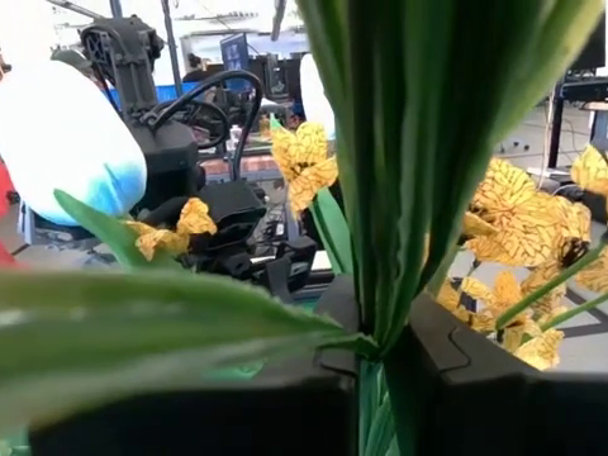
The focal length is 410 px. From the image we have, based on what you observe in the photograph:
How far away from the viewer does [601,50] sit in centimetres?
288.6

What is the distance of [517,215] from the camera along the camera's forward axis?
127 mm

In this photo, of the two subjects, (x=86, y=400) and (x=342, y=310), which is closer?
(x=86, y=400)

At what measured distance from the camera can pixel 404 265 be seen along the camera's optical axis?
7.5 centimetres

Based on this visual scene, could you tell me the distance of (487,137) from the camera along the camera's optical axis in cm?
6.6

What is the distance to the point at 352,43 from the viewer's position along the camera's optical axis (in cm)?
6.3

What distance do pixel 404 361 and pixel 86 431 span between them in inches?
2.11

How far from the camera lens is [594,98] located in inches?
116.55

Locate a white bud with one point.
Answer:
[57,133]

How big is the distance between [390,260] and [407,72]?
0.03 metres

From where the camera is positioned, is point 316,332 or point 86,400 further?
point 316,332

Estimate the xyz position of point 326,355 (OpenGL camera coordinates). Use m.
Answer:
(0.004, -0.020, -0.065)

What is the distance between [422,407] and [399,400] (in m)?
0.01

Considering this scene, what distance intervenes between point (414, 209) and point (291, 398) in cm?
4.5

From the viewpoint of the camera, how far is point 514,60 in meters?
0.06

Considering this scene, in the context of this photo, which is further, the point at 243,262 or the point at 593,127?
the point at 593,127

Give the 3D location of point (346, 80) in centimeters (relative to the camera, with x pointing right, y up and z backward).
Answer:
(0.7, 2.4, -6.5)

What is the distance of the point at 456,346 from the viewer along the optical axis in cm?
6.5
